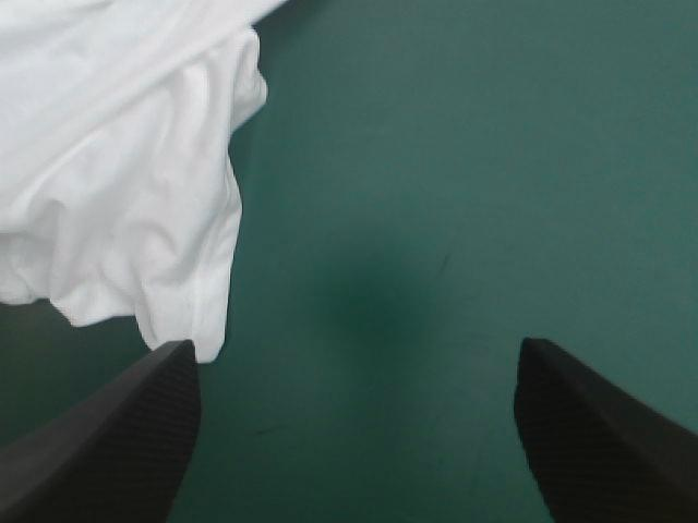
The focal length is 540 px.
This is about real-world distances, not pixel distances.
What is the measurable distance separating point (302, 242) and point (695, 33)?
262 mm

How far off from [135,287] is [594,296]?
0.851 ft

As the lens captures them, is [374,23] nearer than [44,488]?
No

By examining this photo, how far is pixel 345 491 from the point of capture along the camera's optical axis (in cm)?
30.4

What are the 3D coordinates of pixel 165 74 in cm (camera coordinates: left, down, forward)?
(10.3, -9.1, 30.5)

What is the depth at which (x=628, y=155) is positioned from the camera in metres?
0.315

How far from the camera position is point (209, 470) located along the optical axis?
30.7cm

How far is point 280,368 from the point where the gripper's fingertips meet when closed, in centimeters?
19.8

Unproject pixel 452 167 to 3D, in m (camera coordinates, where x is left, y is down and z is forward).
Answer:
(-0.061, -0.040, 0.317)

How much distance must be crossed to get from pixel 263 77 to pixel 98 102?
0.305ft

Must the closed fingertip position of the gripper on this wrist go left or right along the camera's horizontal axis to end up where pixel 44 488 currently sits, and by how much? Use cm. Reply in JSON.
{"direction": "left", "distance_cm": 3.8}

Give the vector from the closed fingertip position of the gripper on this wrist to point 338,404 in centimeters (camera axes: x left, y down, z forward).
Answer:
(0.7, 6.4, 18.5)

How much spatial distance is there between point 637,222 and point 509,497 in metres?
0.173

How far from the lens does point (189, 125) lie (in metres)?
0.305

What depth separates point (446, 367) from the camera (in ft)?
1.007

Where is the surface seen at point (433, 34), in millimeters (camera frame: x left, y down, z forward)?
(-51, -120, 322)

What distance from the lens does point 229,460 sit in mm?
308

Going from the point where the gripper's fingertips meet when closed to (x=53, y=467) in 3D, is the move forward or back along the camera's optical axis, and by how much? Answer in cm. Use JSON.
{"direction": "back", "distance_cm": 5.1}

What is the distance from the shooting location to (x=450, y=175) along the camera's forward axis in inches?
12.45

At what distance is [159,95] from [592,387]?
281mm

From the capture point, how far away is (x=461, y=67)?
12.62 inches

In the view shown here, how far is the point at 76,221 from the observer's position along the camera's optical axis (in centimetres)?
28.5

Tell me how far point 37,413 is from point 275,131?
0.215m

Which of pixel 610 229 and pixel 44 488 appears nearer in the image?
pixel 44 488

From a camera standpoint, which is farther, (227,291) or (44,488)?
(227,291)
